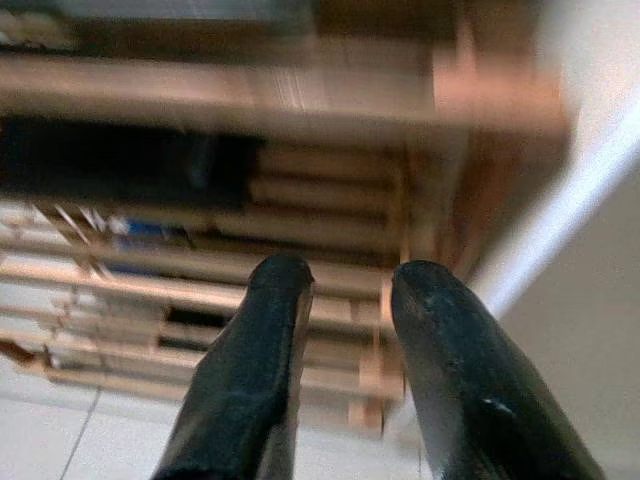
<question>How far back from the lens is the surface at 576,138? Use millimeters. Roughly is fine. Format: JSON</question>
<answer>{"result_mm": 156}</answer>
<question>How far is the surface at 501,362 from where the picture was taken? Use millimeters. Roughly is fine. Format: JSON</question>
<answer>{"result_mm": 62}</answer>
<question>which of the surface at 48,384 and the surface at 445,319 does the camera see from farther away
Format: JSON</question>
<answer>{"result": "surface at 48,384"}</answer>
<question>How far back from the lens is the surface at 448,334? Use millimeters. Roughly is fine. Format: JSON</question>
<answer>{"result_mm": 67}</answer>
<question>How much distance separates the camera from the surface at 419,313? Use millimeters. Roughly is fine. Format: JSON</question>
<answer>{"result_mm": 75}</answer>
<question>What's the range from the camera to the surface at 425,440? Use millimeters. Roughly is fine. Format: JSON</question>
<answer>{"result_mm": 72}</answer>
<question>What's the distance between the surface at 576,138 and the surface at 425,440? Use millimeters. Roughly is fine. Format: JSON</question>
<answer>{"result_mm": 137}</answer>
